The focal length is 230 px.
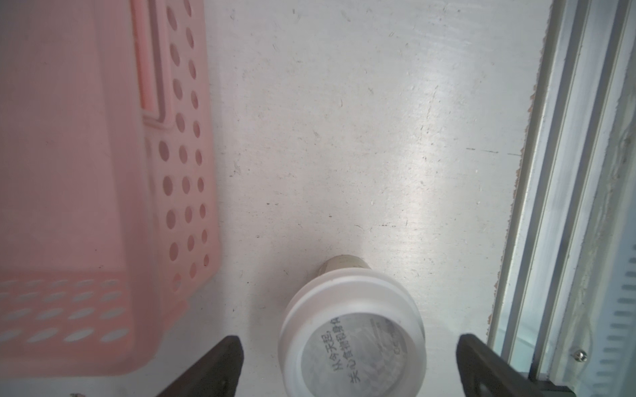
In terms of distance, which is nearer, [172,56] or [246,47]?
[172,56]

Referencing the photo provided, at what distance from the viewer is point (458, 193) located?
0.16 m

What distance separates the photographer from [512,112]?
0.16 meters

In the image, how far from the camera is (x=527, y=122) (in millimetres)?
157

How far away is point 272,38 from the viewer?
0.513 feet

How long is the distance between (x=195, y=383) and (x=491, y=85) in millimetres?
223

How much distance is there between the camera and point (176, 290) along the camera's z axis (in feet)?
0.37

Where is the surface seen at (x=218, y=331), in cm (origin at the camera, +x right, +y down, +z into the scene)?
(-7.6, 9.7, 17.6)

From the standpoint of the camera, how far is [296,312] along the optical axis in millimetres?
99

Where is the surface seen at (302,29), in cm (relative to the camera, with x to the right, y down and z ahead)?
(-0.9, -10.4, 15.5)

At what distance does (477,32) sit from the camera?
0.15 meters

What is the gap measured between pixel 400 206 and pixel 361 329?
95 mm

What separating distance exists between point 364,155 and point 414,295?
0.363 ft

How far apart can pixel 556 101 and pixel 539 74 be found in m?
0.02

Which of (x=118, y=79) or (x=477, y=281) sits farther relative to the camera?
(x=477, y=281)

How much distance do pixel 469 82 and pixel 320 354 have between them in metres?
0.19

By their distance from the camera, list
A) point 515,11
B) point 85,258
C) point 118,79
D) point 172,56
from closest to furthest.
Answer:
1. point 118,79
2. point 172,56
3. point 515,11
4. point 85,258

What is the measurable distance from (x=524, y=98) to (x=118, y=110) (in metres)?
0.23

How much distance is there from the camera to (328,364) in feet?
0.32

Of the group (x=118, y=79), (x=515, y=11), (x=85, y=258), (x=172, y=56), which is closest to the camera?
(x=118, y=79)

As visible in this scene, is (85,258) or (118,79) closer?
(118,79)

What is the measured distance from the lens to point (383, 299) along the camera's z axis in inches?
3.72

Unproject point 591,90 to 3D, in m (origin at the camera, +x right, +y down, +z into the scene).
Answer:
(0.200, -0.075, 0.153)
